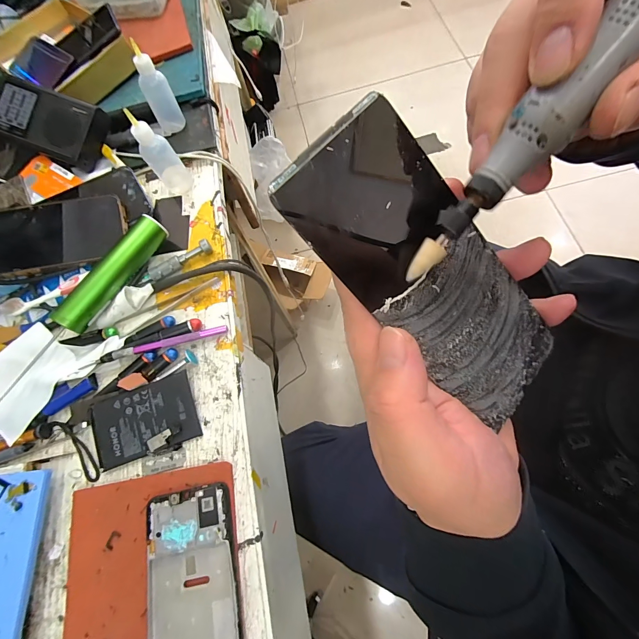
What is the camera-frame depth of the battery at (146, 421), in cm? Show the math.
Edges: (93, 437), (194, 403)
Real size across the line of sight ≈ 10.2 cm
Size in pixels = √((194 − 93)² + (437 − 403)²) = 107 px
Focal length ≈ 330 px
Distance = focal length × real size ÷ size in pixels = 330 × 10.2 ÷ 107 = 31.5 cm
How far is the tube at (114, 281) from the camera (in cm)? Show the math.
Edges: (159, 222), (62, 326)
Real size across the line of sight ≈ 15.6 cm
Size in pixels = √((159 − 62)² + (326 − 222)²) = 142 px
Distance = focal length × real size ÷ size in pixels = 330 × 15.6 ÷ 142 = 36.3 cm
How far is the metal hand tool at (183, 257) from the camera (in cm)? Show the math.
Edges: (146, 277), (211, 245)
Real size across the line of sight ≈ 8.2 cm
Size in pixels = √((211 − 146)² + (277 − 245)²) = 72 px
Distance = focal length × real size ÷ size in pixels = 330 × 8.2 ÷ 72 = 37.6 cm
